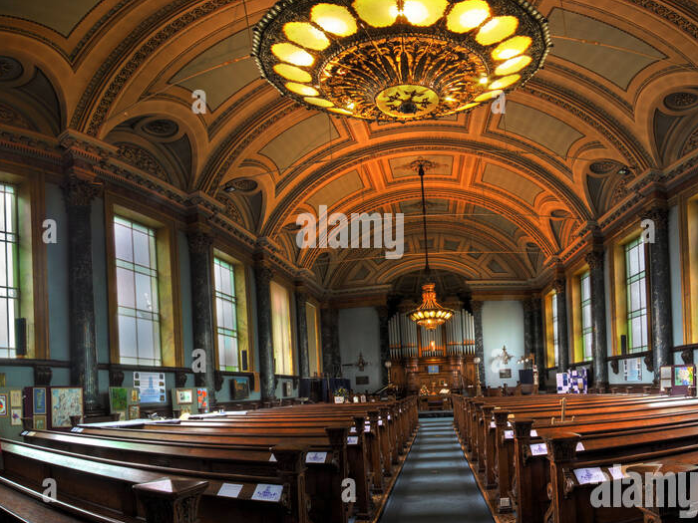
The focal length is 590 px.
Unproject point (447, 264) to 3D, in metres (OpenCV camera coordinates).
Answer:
(4.12, 0.15, 24.92)

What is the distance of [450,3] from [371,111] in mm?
1524

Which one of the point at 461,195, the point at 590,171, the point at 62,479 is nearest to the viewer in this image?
the point at 62,479

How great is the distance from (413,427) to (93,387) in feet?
21.7

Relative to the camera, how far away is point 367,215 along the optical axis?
19947mm

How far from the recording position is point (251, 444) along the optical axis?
3.92 m

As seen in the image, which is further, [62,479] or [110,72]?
[110,72]

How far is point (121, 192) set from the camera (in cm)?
1045

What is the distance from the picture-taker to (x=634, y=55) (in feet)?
32.9

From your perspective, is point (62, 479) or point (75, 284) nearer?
point (62, 479)

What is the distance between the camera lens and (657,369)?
1151 cm

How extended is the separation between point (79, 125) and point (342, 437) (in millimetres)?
7420

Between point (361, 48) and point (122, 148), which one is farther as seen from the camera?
point (122, 148)

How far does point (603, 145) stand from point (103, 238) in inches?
397

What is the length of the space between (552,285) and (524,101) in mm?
10464

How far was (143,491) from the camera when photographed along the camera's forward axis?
6.01ft

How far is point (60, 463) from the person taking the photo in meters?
3.10

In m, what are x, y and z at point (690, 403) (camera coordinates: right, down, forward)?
(3.93, 1.65, 6.77)

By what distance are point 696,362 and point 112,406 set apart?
10109 millimetres

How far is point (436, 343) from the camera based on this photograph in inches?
967

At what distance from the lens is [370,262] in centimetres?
2473

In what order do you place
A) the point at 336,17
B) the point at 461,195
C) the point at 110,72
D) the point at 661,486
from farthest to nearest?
the point at 461,195 > the point at 110,72 > the point at 336,17 > the point at 661,486

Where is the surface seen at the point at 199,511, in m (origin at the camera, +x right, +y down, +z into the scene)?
(-0.79, 1.33, 3.11)
